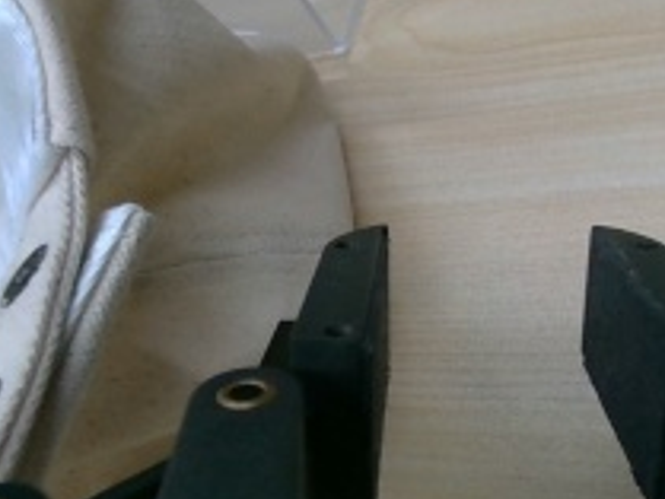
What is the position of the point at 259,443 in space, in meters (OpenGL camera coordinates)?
(-0.006, -0.017, -0.064)

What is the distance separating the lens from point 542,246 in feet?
0.507

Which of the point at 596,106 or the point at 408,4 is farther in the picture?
the point at 408,4

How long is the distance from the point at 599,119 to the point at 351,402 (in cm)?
11.8

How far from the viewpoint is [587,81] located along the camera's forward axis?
169 mm

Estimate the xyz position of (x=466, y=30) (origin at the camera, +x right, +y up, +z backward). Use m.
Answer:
(0.039, 0.064, -0.198)

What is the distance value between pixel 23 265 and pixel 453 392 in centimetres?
9.3

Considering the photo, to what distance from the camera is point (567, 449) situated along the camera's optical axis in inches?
5.18

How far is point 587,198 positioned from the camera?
15.4cm

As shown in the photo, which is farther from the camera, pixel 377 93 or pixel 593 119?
pixel 377 93

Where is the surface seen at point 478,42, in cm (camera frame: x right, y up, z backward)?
(4.2, 5.9, -19.4)

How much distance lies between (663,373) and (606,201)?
0.087m

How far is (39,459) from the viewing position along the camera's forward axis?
0.070 meters

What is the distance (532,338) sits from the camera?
0.146m

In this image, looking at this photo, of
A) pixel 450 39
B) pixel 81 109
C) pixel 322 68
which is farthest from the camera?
pixel 322 68

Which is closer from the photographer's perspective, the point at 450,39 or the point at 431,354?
the point at 431,354

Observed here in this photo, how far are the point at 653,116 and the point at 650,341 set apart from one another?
0.098 meters

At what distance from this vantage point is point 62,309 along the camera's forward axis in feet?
0.287

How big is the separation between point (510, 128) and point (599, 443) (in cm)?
8.3

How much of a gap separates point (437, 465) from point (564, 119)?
0.089 meters

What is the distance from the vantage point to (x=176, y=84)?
11.5 cm

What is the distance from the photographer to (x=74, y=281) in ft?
0.292

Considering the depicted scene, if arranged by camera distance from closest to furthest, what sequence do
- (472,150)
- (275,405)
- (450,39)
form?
(275,405) → (472,150) → (450,39)
